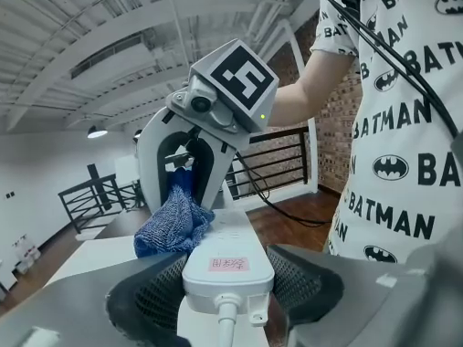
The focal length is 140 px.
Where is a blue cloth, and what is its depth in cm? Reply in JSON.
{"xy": [176, 227], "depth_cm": 9.3}
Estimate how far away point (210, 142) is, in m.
0.141
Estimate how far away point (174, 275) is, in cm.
6.8
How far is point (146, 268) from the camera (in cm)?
5.6
